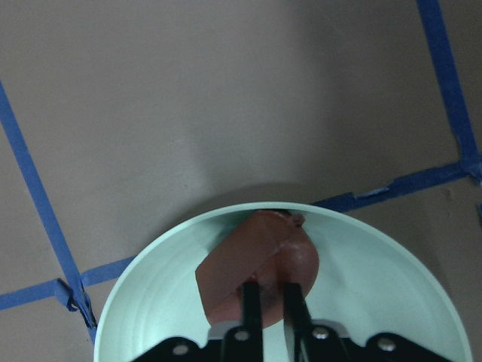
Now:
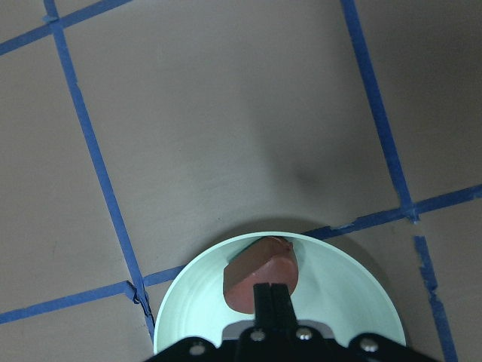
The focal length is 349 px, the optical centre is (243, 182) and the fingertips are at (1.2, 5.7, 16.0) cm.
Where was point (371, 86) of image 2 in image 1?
out of view
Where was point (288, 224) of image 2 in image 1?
[291, 191]
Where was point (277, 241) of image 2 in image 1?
[278, 217]
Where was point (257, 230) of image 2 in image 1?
[245, 200]
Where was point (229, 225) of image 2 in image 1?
[201, 194]
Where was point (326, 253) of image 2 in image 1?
[353, 232]
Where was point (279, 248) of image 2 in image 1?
[282, 228]
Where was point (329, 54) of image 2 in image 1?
out of view
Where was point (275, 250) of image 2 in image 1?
[277, 231]
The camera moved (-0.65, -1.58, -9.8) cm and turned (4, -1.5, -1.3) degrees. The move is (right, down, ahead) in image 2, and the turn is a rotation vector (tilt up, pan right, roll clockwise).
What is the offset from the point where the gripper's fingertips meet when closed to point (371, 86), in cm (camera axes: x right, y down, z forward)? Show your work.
In image 1: out of view, so can't triangulate
Depth ≈ 27.3 cm
Right of the camera = (x − centre x) × depth / focal length = (371 − 243) × 27.3 / 349 = 10.0 cm
Down from the camera = (y − centre y) × depth / focal length = (86 − 182) × 27.3 / 349 = -7.5 cm
From the fingertips = (right, down, depth) − fingertips = (10.0, -7.5, 27.3) − (1.2, 5.7, 16.0) = (8.8, -13.2, 11.3) cm
Between the fingers? no
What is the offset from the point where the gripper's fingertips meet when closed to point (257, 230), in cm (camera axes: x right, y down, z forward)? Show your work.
In image 1: (245, 200)
Lens distortion: small
Without the rotation = (245, 200) rotated by (-4, 1.5, 1.3) degrees = (253, 225)
Disparity in y = 225 − 230 = -5 px, too small to triangulate
Depth ≈ 29.4 cm
Right of the camera = (x − centre x) × depth / focal length = (257 − 243) × 29.4 / 349 = 1.2 cm
Down from the camera = (y − centre y) × depth / focal length = (230 − 182) × 29.4 / 349 = 4.0 cm
From the fingertips = (right, down, depth) − fingertips = (1.2, 4.0, 29.4) − (1.2, 5.7, 16.0) = (0.0, -1.7, 13.4) cm
Between the fingers? no
